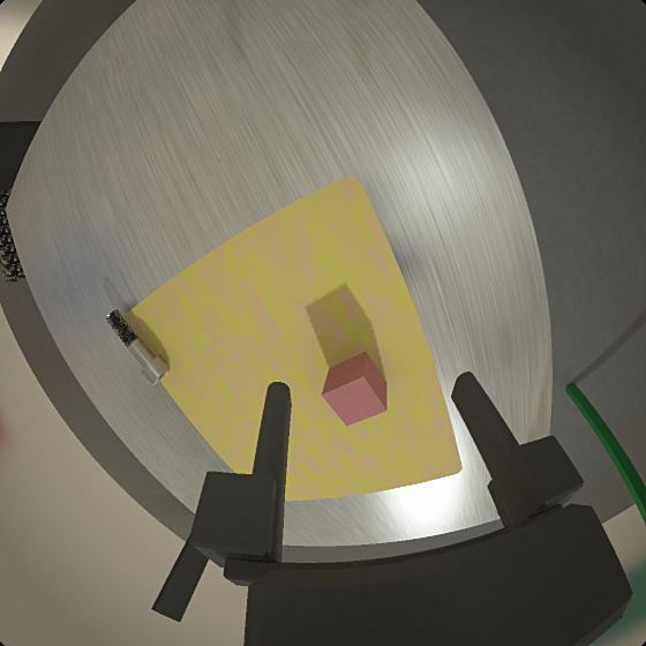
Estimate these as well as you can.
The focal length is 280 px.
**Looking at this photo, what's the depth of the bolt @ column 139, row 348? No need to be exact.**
approx. 26 cm

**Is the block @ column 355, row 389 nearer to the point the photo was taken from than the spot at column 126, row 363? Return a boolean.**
true

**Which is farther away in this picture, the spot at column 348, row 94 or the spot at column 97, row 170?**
the spot at column 97, row 170

